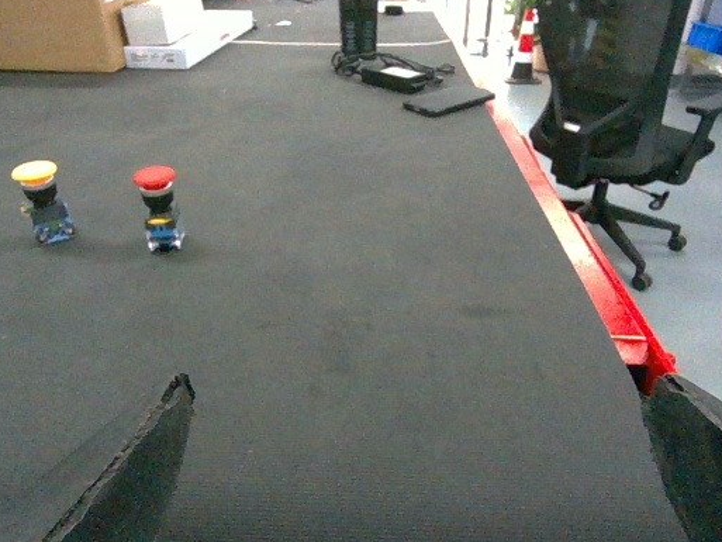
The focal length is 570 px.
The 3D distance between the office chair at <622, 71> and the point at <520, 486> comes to 5.4 ft.
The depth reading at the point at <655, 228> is 7.1 ft.
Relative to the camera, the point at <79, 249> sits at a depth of 1.9 ft.
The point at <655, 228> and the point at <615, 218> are 0.6 ft apart.
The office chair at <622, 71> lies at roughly 5.4 ft from the camera.
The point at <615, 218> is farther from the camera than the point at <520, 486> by 5.8 ft.
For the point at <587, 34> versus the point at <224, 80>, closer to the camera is the point at <224, 80>.
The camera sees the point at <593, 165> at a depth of 6.0 ft.
